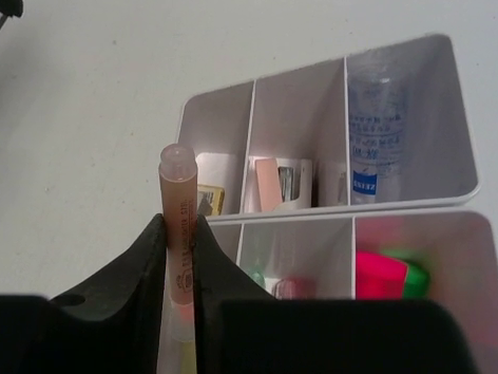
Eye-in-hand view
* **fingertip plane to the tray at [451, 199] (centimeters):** 1.9
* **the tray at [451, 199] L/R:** right
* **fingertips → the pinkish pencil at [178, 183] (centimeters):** 3.4
